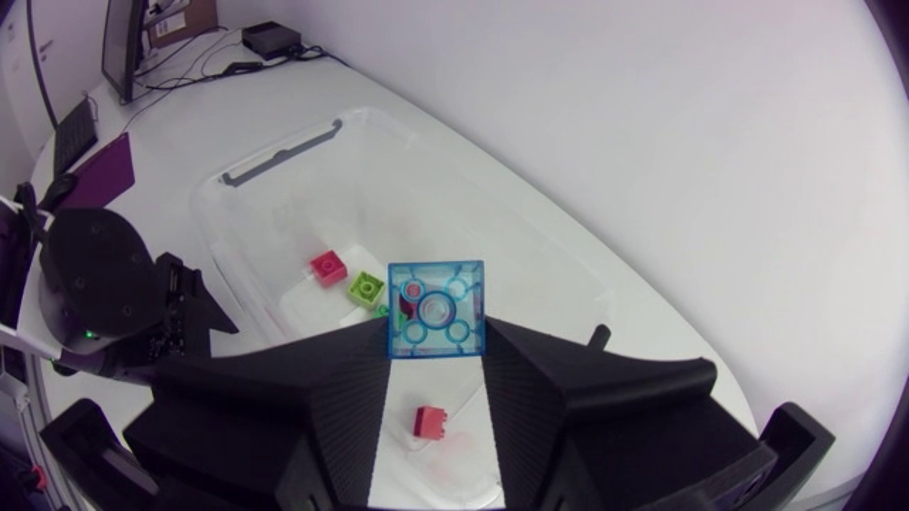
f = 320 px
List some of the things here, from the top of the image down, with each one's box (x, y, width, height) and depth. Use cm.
clear plastic bin: [193, 108, 419, 399]; 33.0 cm
red toy block: [310, 251, 38, 36]; 34.6 cm
green toy block: [348, 271, 37, 38]; 34.9 cm
red toy block: [413, 406, 34, 34]; 25.7 cm

